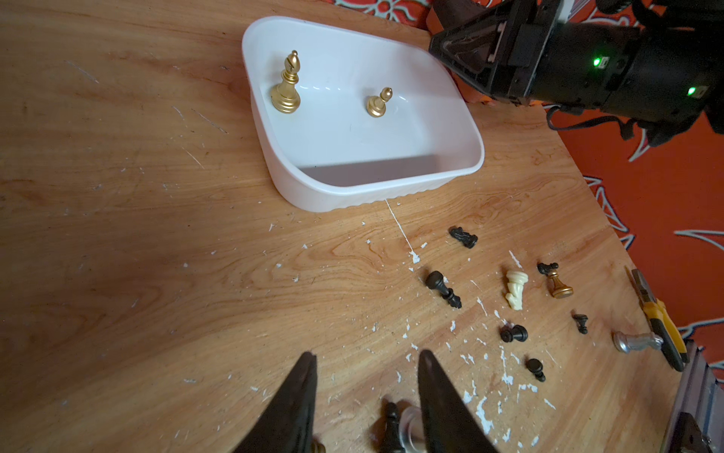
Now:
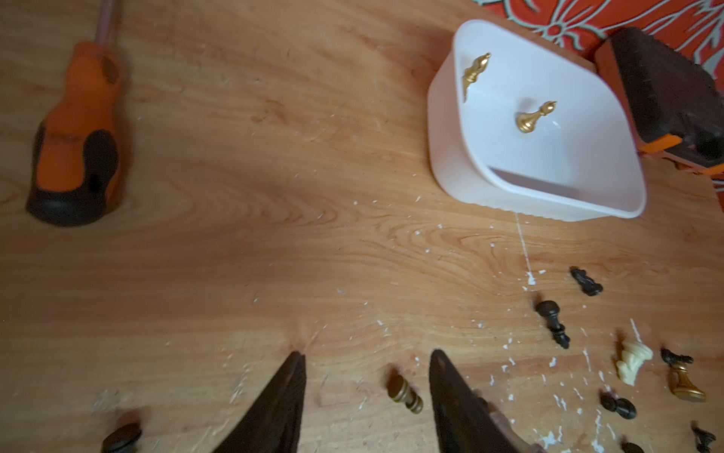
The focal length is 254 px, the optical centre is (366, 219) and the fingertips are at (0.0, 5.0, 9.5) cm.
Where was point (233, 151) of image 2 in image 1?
out of view
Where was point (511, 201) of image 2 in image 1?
[365, 196]
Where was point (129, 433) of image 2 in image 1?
out of view
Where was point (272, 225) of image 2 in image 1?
[55, 348]
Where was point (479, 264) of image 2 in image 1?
[358, 267]
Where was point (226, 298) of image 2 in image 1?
out of view
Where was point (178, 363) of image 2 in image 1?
out of view
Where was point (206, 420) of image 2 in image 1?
out of view
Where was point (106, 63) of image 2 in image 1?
out of view
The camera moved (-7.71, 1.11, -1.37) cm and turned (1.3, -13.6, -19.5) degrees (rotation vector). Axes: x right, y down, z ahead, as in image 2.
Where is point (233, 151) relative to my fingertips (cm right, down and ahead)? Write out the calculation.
Same point in image 1: out of view, so can't triangulate
Estimated depth ~ 19.3 cm
Right of the camera ~ -10.1 cm
Down from the camera ~ -4.8 cm
From the fingertips = (right, down, depth) - fingertips = (-10.1, -4.8, 19.3) - (0.0, 5.0, 9.5) = (-10.1, -9.8, 9.8) cm
Between the fingers? no
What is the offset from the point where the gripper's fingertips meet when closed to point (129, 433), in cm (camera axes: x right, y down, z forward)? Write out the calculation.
Same point in image 1: out of view, so can't triangulate
Estimated depth ~ 13.2 cm
Right of the camera ~ -12.3 cm
Down from the camera ~ 10.4 cm
From the fingertips = (right, down, depth) - fingertips = (-12.3, 10.4, 13.2) - (0.0, 5.0, 9.5) = (-12.3, 5.4, 3.7) cm
Between the fingers? no
